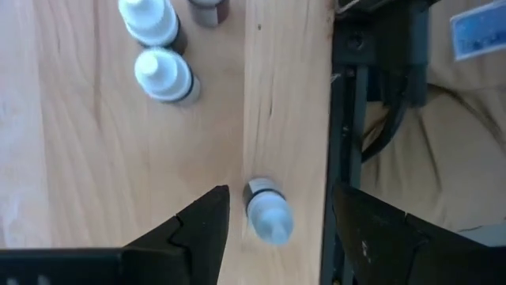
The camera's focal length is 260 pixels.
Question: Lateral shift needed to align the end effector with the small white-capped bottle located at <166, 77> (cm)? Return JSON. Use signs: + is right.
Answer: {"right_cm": -3.9}

